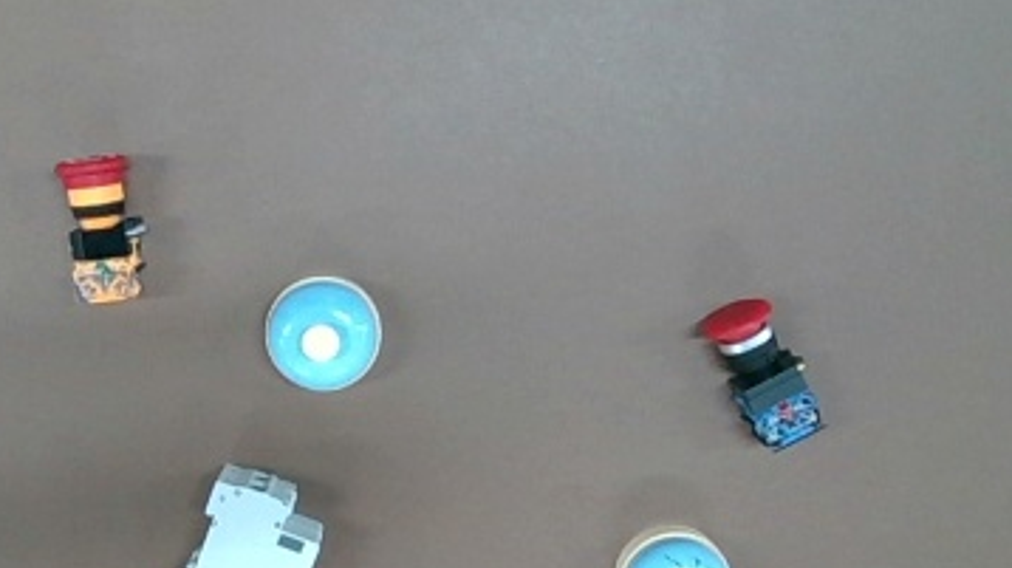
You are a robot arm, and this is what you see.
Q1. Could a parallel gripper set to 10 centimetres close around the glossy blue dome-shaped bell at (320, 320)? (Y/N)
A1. Y.

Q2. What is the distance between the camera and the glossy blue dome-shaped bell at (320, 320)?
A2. 57.8 centimetres.

